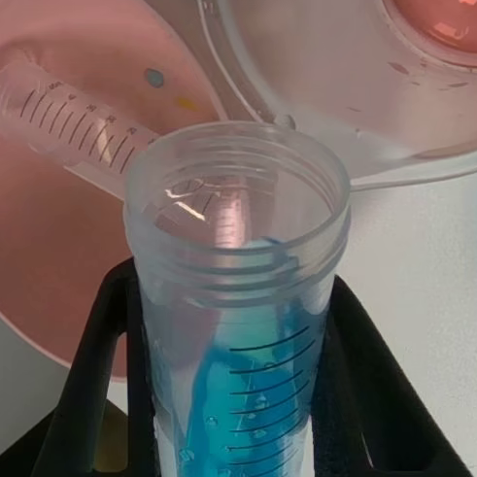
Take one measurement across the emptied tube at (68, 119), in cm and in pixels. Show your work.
Actual size ≈ 2.8 cm
Edges: (49, 156), (84, 92)
Apparent size = √((84 − 49)² + (156 − 92)²) = 73 px
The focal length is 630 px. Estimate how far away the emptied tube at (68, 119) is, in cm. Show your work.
Depth = focal length × actual size / apparent size = 630 × 2.8 / 73 = 24.2 cm
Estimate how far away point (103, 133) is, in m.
0.235
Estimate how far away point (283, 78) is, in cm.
23.8
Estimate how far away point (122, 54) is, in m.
0.252
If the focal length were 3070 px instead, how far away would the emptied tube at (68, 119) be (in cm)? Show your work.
Depth = focal length × actual size / apparent size = 3070 × 2.8 / 73 = 117.8 cm
